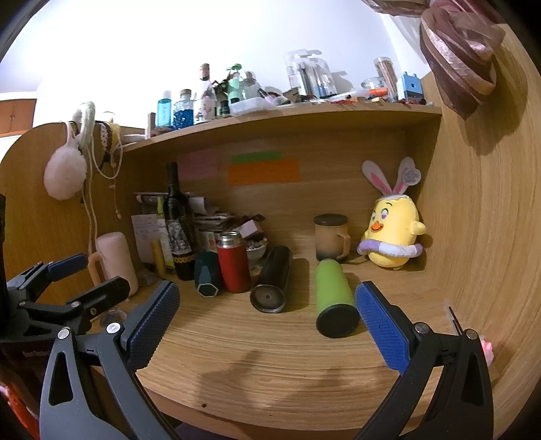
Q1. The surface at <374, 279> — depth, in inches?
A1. That's 16 in.

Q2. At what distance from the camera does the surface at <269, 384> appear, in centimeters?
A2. Looks like 20 cm.

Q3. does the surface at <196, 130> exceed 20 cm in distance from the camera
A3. Yes

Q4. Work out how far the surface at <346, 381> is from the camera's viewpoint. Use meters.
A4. About 0.19 m from the camera.

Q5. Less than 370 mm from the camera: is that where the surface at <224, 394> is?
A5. Yes

